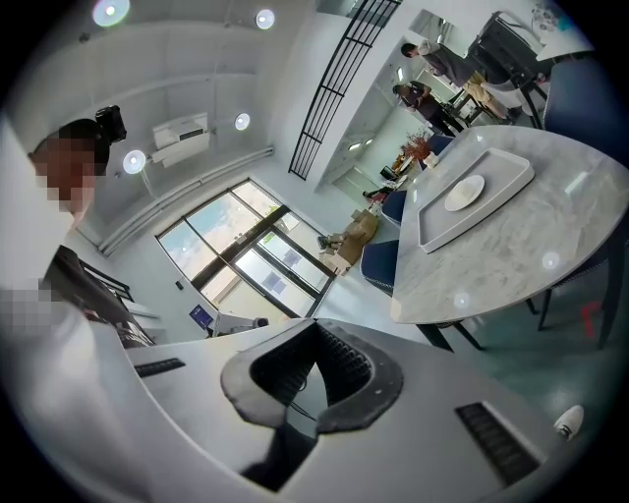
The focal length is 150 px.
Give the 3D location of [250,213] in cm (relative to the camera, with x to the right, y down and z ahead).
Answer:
(-185.2, -94.8, 394.9)

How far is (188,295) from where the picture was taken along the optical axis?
7.858 feet

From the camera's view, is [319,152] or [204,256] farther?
[319,152]

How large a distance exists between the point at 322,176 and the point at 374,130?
3.030 metres

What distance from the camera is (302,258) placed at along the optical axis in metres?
3.928

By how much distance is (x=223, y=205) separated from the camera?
12.301 feet

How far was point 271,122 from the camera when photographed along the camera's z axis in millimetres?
3862

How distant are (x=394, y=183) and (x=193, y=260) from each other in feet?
15.567

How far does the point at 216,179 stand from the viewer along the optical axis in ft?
12.178

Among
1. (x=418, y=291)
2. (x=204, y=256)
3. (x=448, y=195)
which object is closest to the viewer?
(x=418, y=291)

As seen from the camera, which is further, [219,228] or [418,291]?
[219,228]

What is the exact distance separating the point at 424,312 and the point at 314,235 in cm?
421.2

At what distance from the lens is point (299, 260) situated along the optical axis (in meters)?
3.875

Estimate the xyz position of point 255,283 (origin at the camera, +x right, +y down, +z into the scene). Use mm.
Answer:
(-1403, 836, 3247)

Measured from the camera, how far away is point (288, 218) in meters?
4.364

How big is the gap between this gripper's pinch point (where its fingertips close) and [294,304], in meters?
3.540

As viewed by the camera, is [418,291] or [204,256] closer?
[418,291]

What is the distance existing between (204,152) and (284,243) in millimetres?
3498

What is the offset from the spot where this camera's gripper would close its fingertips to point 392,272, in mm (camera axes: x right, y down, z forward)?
(293, 42, 409)

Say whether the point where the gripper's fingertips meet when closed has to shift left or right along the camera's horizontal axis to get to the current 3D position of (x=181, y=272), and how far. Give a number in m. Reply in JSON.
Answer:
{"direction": "left", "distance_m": 2.887}

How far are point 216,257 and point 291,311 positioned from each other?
2.175m

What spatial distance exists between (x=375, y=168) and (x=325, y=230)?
3.876 m

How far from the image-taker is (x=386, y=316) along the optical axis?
1758mm

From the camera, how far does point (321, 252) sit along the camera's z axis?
12.725ft

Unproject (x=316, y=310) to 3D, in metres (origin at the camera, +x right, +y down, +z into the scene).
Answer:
(0.026, 1.539, 3.430)

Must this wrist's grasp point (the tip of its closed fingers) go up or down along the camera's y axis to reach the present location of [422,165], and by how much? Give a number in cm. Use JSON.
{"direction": "up", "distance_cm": 75.0}

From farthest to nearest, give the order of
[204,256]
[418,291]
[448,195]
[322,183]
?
[322,183] > [204,256] > [448,195] > [418,291]
